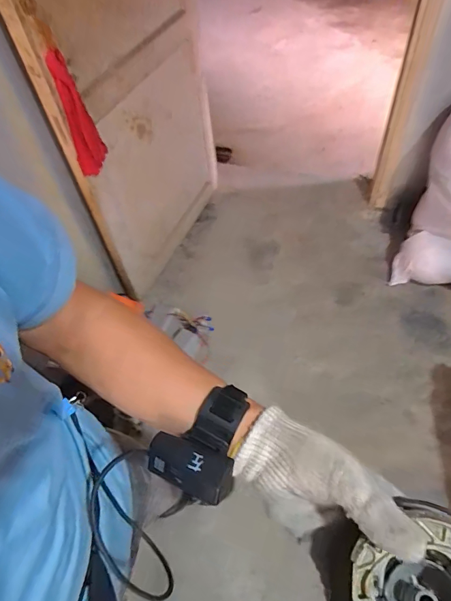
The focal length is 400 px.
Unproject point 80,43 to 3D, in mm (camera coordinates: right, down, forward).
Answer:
(-378, -672, 1035)

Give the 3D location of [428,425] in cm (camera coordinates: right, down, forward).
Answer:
(63.5, 39.1, 124.0)

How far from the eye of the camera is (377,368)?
136.6 cm

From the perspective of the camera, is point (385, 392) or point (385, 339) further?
point (385, 339)

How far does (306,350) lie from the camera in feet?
4.799

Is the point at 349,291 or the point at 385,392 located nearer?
the point at 385,392

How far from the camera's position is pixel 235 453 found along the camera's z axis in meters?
0.329

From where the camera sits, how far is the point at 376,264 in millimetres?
1706

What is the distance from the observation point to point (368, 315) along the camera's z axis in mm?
1543

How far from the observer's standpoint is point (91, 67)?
107.8 centimetres

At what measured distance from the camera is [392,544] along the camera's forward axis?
0.258m

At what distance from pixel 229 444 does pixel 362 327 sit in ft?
4.197

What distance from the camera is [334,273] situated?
1.694 metres

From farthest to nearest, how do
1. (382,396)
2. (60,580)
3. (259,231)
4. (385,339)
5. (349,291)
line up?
(259,231) > (349,291) > (385,339) > (382,396) > (60,580)

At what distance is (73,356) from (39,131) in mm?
851

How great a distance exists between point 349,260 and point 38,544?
1.630 meters

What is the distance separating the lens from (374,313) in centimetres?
154.4

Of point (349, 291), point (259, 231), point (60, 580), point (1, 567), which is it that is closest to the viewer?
point (1, 567)

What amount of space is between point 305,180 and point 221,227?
56.9cm

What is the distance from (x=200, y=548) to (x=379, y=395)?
0.735 metres

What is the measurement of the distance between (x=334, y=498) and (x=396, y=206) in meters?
1.797

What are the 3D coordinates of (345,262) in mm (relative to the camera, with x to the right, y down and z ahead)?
(521, -165, 1724)

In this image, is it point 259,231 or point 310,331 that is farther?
point 259,231
